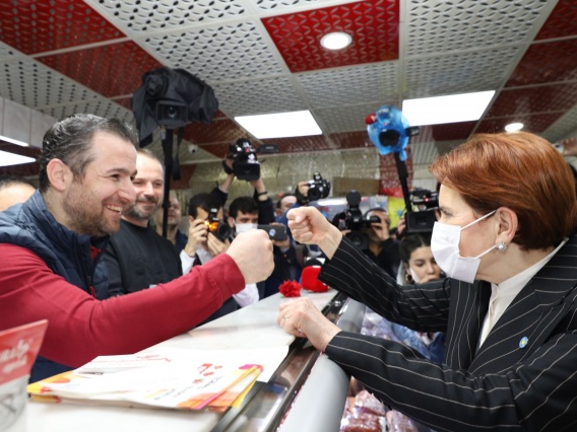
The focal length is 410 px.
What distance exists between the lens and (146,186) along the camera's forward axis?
2.33 meters

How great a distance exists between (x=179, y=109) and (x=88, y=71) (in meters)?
0.85

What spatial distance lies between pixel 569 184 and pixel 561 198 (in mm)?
66

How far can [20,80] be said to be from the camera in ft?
10.6

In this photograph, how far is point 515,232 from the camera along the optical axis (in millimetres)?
1150

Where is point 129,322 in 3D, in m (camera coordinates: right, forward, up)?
(-0.39, 1.01, -0.27)

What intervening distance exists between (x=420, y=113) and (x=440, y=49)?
1.50m

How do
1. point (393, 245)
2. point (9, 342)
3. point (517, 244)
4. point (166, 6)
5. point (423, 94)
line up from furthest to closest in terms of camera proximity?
point (423, 94)
point (393, 245)
point (166, 6)
point (517, 244)
point (9, 342)

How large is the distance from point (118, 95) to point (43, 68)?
69 cm

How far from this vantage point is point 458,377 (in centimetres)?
93

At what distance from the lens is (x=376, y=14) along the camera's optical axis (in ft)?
8.31

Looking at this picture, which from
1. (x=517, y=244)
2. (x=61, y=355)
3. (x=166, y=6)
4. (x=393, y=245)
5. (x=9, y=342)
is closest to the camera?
(x=9, y=342)

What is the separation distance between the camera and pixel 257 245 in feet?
4.09

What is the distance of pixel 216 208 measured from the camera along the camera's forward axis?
2867 millimetres

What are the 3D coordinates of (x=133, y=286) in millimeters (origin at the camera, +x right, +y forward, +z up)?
(-750, 1969, -342)

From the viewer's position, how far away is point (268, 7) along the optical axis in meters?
2.42

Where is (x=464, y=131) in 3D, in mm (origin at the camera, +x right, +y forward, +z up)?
(2228, 5234, 1073)

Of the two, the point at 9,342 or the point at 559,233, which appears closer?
the point at 9,342

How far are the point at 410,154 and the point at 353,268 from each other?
16.6ft

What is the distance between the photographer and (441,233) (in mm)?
1325

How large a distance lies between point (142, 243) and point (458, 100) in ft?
11.1

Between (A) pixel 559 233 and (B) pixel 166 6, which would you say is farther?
(B) pixel 166 6

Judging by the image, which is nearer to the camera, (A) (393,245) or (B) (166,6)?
(B) (166,6)
